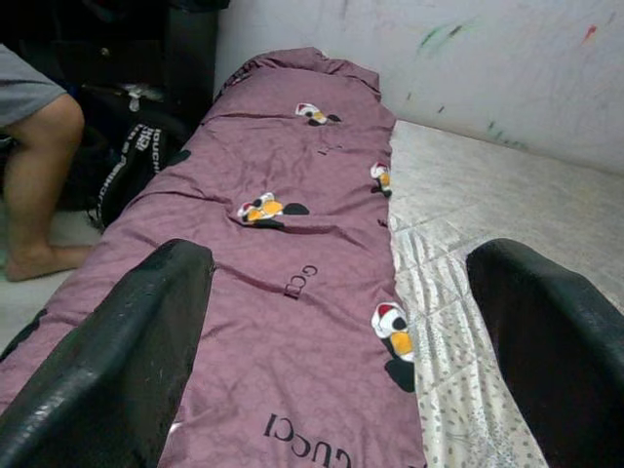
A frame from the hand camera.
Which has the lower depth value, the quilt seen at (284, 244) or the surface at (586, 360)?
the surface at (586, 360)
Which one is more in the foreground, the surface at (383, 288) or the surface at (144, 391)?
the surface at (144, 391)
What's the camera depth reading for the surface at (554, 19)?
46.1 inches
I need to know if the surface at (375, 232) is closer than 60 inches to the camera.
yes
